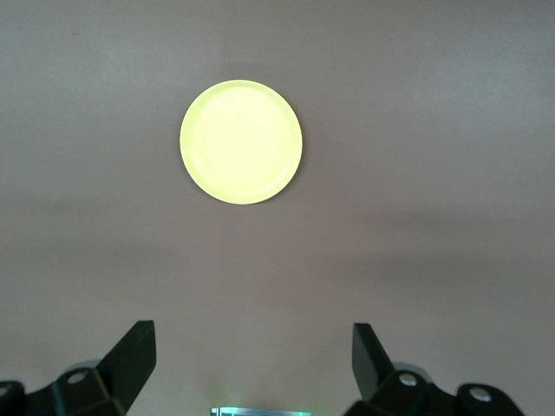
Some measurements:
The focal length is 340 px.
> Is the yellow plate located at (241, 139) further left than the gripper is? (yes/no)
Yes.
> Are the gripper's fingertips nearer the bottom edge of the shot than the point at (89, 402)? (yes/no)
No.
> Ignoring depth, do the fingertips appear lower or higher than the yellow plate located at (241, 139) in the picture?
In the picture, the fingertips appear lower than the yellow plate located at (241, 139).
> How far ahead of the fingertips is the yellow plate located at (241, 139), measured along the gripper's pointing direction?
The yellow plate located at (241, 139) is 0.365 m ahead.
